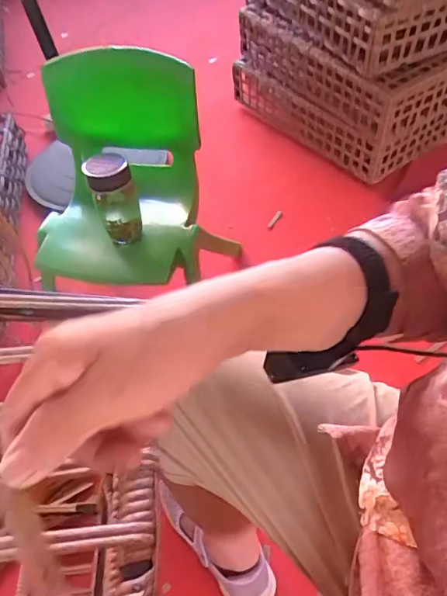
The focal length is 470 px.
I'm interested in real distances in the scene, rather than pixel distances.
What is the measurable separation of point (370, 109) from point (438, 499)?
4.848 ft

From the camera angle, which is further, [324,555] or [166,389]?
[324,555]

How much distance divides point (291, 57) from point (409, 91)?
2.501 ft

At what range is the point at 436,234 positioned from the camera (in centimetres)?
28.5

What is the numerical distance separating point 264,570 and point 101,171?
2.292 ft

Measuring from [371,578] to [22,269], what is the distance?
3.426 ft

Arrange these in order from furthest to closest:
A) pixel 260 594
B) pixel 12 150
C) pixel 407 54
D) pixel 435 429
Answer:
pixel 12 150 > pixel 407 54 > pixel 260 594 > pixel 435 429

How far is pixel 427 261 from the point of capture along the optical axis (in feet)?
0.999

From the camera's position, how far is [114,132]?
103.1 cm

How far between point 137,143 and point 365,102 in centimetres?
83.5

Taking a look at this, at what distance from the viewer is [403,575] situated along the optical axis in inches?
12.07

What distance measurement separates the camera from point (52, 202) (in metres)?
1.488

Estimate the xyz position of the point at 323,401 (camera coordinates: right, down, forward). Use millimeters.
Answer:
(95, 98, 448)

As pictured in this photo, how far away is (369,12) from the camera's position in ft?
4.625

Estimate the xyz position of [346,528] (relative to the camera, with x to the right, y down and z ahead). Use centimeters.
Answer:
(10.8, 20.2, 41.6)

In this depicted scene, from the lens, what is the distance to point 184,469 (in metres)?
0.515

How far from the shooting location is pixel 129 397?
20.9 centimetres

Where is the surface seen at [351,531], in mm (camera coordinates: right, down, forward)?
(111, 204, 413)

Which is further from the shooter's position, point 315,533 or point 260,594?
point 260,594

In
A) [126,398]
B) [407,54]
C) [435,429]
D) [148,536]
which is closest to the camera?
[126,398]

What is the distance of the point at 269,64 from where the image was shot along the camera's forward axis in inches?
85.30

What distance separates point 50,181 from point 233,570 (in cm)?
116.0

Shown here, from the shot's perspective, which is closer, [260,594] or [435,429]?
[435,429]
